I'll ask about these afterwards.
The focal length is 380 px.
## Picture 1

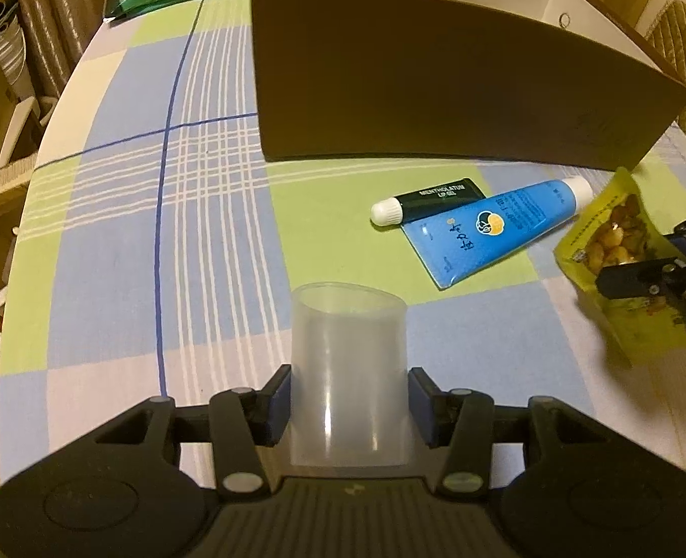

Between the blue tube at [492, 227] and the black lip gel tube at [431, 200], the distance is 3.9 cm.
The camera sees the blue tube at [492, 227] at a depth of 20.3 cm.
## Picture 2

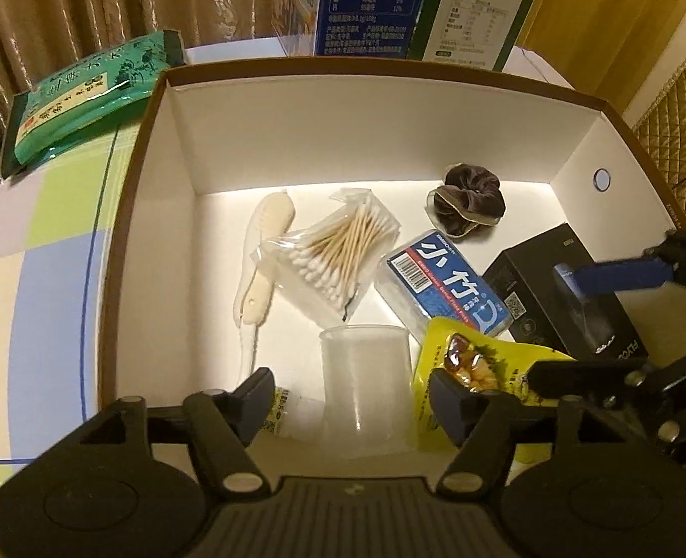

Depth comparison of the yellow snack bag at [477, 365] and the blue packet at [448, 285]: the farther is the blue packet.
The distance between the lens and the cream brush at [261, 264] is 23.2 cm.
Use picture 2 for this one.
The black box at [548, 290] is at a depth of 21.7 cm.
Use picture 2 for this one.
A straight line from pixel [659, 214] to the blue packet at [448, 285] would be 17.6 cm long.
